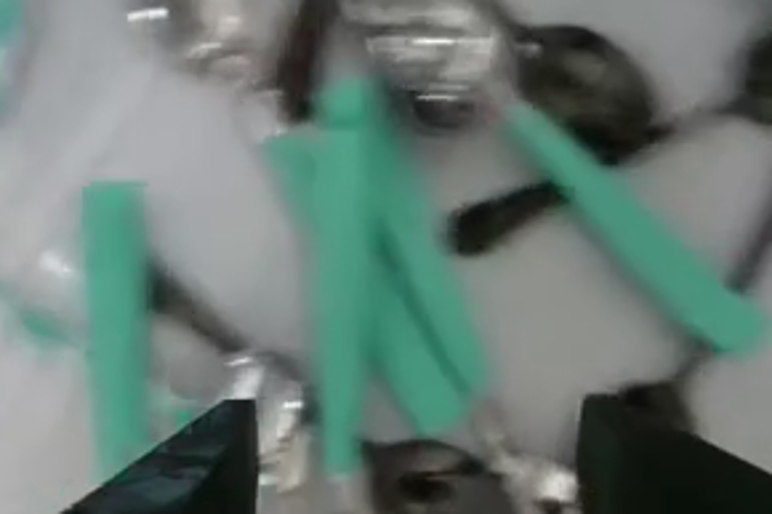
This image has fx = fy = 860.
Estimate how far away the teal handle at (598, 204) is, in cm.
28.7
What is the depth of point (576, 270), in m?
0.301
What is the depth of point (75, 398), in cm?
28.0
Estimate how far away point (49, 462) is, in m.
0.278
